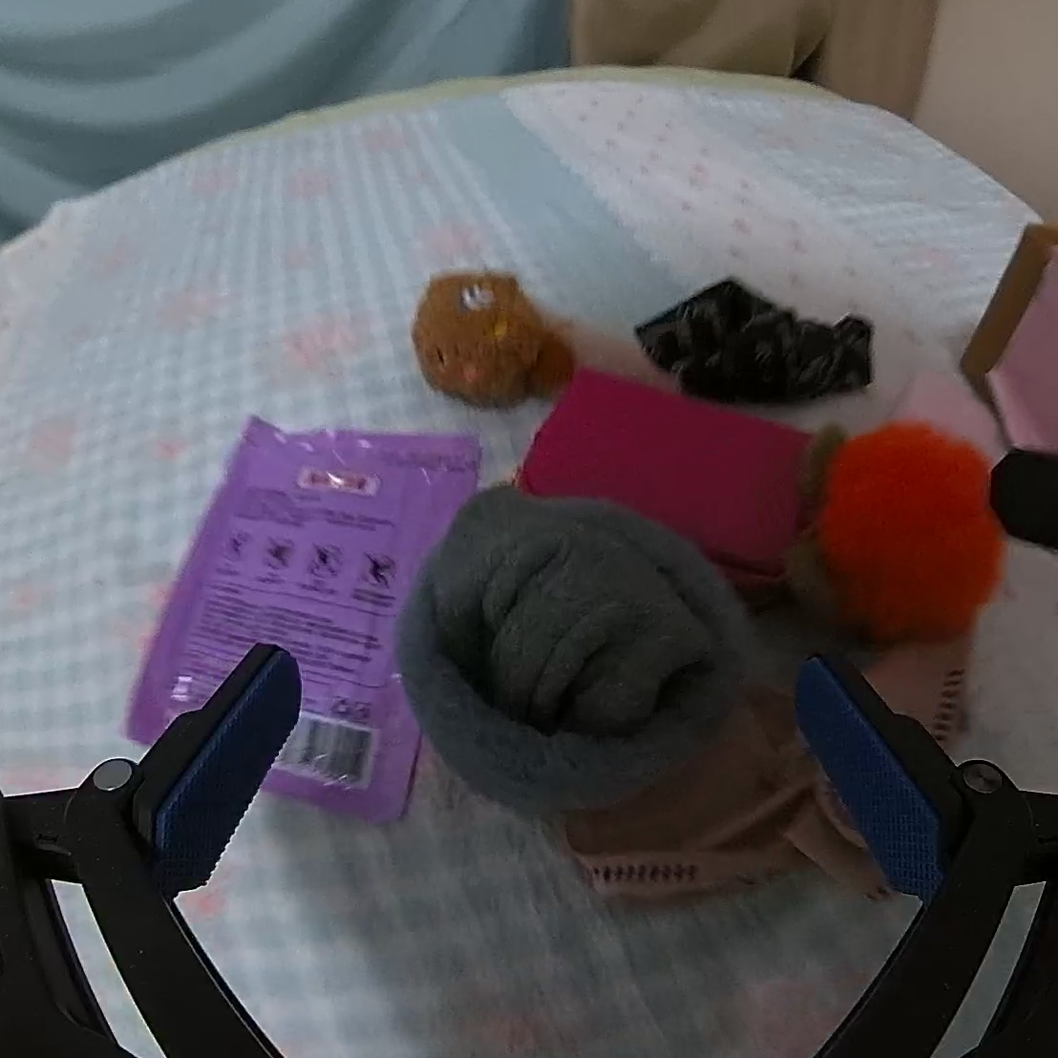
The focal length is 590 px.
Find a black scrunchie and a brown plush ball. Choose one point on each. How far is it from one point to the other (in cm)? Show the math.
Black scrunchie: at (756, 345), depth ≈ 24.2 cm
Brown plush ball: at (479, 340), depth ≈ 25.1 cm
Offset in the image plane ≈ 12.2 cm
Depth offset = 25.1 − 24.2 = 0.9 cm
Distance = √(offset in the image plane² + depth offset²) = √(12.2² + 0.9²) = 12.2 cm
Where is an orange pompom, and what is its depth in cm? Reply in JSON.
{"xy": [909, 531], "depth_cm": 15.2}
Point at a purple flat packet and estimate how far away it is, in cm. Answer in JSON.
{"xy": [307, 598], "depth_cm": 20.6}
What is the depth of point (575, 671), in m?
0.130
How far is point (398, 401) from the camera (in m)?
0.267
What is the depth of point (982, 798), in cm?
5.9
